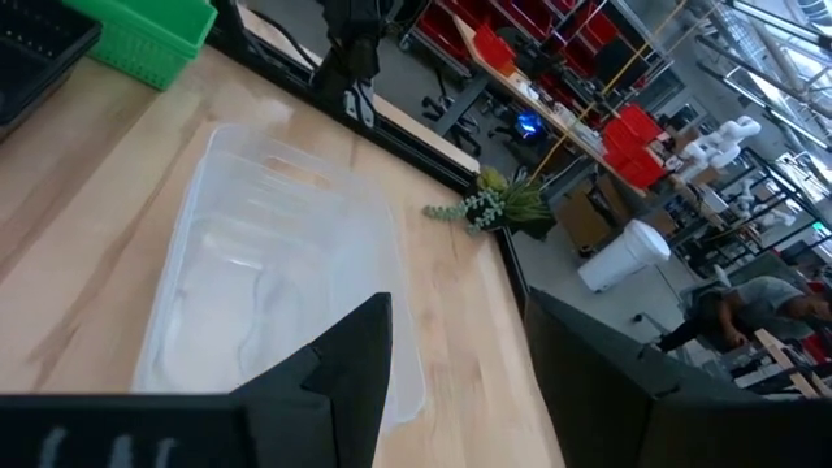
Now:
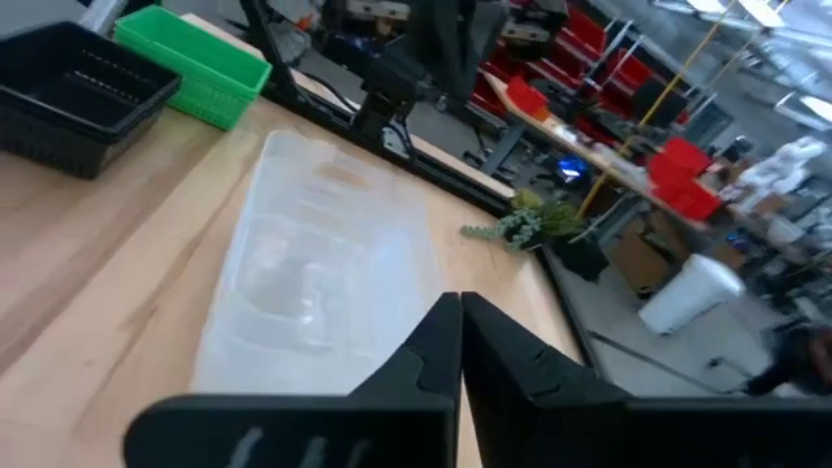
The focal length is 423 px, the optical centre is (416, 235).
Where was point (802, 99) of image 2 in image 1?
[749, 73]
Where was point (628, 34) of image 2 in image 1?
out of view
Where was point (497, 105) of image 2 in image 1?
[462, 51]
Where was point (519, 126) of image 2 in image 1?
[483, 77]
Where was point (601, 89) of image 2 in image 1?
[567, 44]
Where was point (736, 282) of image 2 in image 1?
[666, 248]
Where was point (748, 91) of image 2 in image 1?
[701, 60]
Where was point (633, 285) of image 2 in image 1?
[576, 243]
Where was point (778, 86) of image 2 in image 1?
[729, 58]
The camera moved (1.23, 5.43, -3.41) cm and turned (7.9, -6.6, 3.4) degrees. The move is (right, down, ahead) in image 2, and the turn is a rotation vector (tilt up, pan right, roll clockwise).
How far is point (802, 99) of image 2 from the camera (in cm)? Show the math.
In image 1: (749, 73)
Lens distortion: small
Without the rotation = (749, 73) rotated by (-7.9, 6.6, -3.4) degrees = (807, 103)
Shift in x = 807 - 802 = 5 px, too small to triangulate
Depth ≈ 403.6 cm
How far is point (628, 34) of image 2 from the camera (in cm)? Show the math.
In image 1: out of view, so can't triangulate
Depth ≈ 400.8 cm
